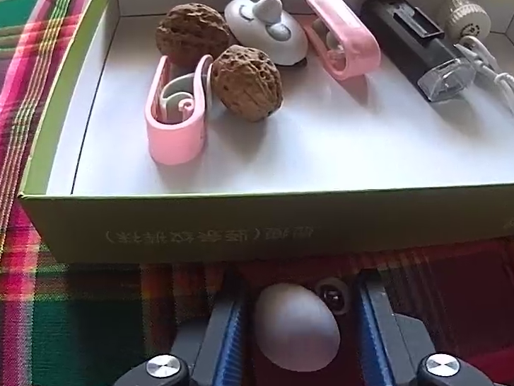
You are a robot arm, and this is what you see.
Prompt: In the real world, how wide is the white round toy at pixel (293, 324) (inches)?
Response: ~0.8 inches

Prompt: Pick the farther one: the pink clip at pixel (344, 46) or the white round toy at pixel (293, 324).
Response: the pink clip

